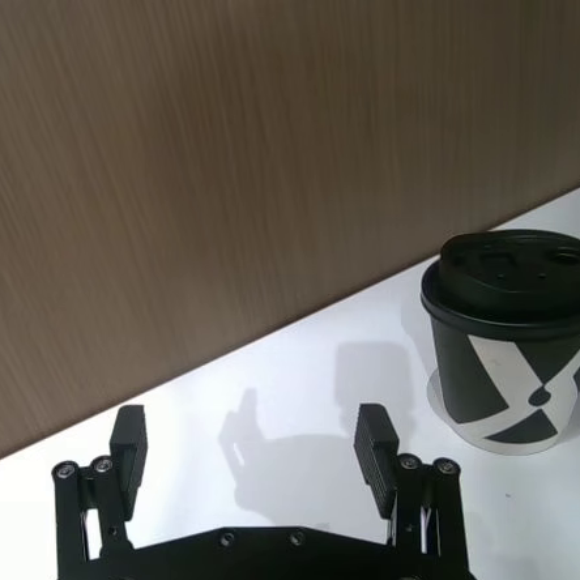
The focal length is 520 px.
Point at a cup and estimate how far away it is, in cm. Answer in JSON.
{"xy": [520, 340], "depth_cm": 22.6}
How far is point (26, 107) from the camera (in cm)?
29.6
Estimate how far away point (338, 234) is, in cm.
43.9
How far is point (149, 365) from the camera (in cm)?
40.3
